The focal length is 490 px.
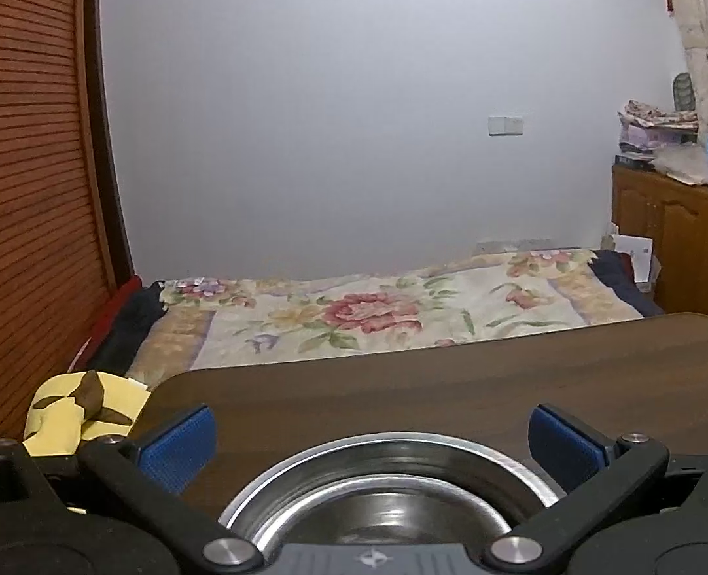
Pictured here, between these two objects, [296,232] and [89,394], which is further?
[296,232]

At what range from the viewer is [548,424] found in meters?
0.12

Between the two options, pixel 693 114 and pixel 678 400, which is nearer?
pixel 678 400

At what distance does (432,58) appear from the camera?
2028 mm

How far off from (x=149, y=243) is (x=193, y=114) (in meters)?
0.68

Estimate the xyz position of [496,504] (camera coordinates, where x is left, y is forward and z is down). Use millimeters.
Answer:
(-74, 230, 114)

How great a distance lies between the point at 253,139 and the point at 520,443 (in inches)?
80.56

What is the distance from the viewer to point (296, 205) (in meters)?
2.25

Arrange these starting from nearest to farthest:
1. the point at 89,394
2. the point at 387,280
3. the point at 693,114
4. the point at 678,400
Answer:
the point at 678,400 → the point at 89,394 → the point at 387,280 → the point at 693,114

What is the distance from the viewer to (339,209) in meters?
2.26

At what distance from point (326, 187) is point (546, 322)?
135.5cm

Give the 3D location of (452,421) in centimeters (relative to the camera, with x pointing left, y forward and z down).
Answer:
(-8.5, 40.7, 11.7)

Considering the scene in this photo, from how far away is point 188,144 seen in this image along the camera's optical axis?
2145mm

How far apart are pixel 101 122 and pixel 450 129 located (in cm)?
152.0

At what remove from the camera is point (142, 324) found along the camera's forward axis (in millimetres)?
1221

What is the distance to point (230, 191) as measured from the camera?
2227 millimetres

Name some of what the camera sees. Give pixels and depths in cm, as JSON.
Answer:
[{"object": "dark wooden table", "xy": [471, 372], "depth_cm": 47.9}, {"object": "floral cover", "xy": [386, 313], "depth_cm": 130.1}, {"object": "shiny steel bowl", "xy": [373, 503], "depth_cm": 25.0}]

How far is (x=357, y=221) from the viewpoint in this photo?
89.74 inches
